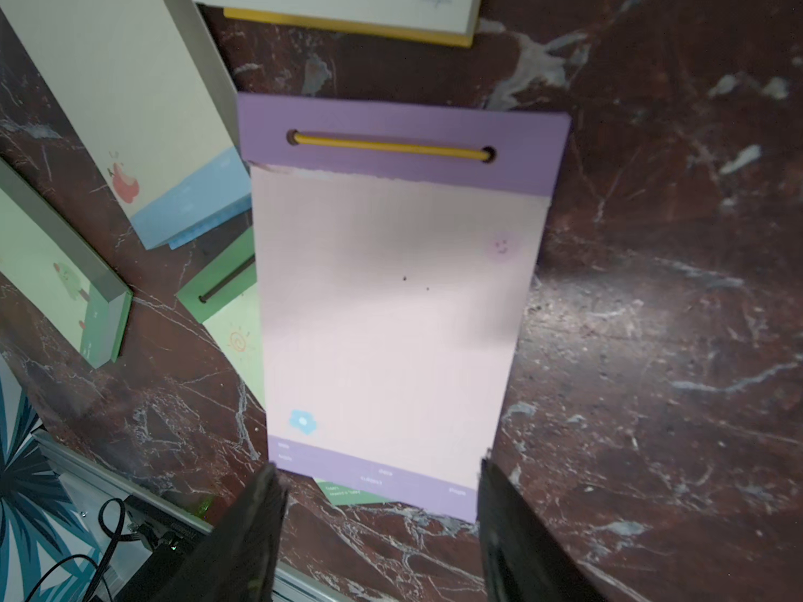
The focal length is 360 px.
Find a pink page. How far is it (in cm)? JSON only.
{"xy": [397, 241], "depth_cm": 11.4}
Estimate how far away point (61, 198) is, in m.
0.232
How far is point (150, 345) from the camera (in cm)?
26.1
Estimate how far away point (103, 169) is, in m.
0.177
